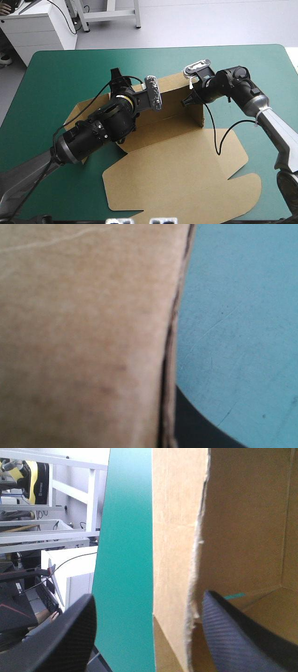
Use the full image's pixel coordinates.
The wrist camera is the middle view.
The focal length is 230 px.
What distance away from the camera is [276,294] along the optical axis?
261mm

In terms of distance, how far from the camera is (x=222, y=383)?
0.252 meters

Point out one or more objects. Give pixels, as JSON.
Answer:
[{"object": "board", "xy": [84, 341]}]

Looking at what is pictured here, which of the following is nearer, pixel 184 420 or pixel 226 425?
pixel 184 420

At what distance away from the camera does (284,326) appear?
25.8 centimetres

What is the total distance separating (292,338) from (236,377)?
7.6 centimetres

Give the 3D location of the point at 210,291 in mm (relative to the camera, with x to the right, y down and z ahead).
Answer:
(69, -50, 260)

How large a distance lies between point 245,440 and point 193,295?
0.161m

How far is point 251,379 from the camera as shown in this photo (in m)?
0.253

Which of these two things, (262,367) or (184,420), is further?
(262,367)

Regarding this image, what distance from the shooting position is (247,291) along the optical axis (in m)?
0.261

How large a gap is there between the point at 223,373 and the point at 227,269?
0.116 meters

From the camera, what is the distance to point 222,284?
0.261 m

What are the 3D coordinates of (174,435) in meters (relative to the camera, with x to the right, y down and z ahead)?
(0.007, 0.028, 0.067)

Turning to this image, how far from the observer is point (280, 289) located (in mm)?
261

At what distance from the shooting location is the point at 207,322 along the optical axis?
257mm

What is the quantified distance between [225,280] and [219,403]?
0.442 ft
